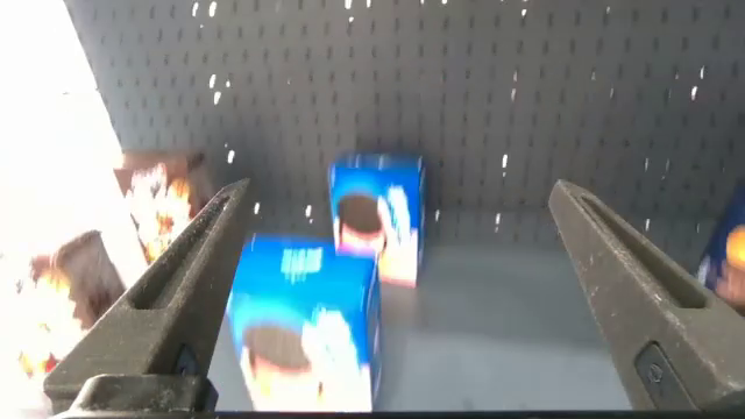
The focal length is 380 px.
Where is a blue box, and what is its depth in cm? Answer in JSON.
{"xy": [376, 180], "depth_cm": 38.6}
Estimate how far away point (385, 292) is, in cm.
42.2
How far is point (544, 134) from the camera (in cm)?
42.9
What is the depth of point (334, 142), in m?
0.465
